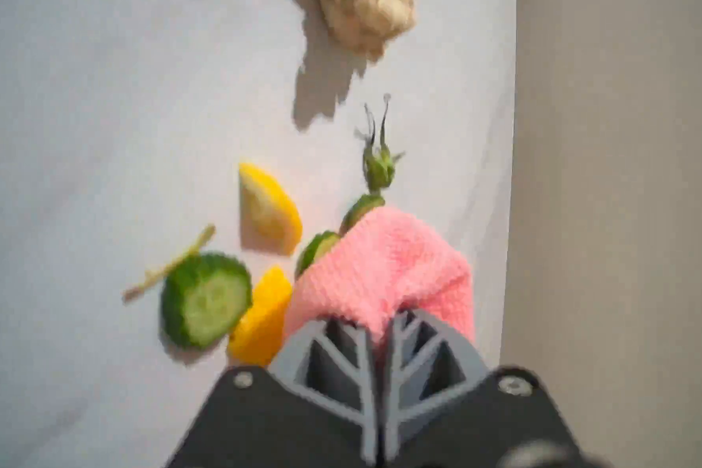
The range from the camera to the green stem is 19 centimeters.
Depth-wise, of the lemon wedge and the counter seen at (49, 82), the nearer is the counter.
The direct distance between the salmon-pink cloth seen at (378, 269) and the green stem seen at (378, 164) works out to 8 centimeters.
